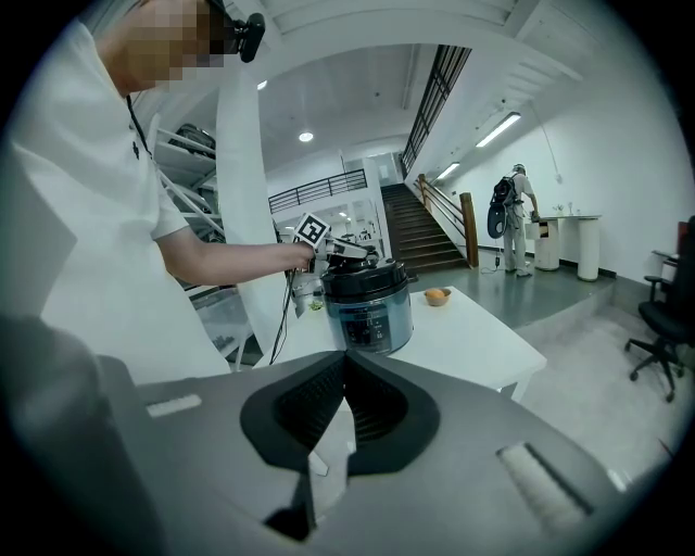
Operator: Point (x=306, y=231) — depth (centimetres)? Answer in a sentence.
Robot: The camera depth at point (x=306, y=231) is 37.5 cm.
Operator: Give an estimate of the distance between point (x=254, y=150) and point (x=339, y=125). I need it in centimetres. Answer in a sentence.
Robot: The Euclidean distance from point (x=254, y=150) to point (x=339, y=125) measures 553.0 cm.
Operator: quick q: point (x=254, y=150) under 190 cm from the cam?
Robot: Yes
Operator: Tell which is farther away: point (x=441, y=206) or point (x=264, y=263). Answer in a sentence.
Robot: Of point (x=441, y=206) and point (x=264, y=263), the one farther from the camera is point (x=441, y=206).
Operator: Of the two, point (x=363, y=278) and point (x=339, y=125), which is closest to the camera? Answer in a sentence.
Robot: When point (x=363, y=278) and point (x=339, y=125) are compared by distance to the camera, the closer is point (x=363, y=278).
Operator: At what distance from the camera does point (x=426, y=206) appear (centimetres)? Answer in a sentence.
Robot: The distance from the camera to point (x=426, y=206) is 413.7 cm.
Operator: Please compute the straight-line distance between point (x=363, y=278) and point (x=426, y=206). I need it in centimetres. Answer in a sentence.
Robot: From point (x=363, y=278) to point (x=426, y=206) it is 468.7 cm.
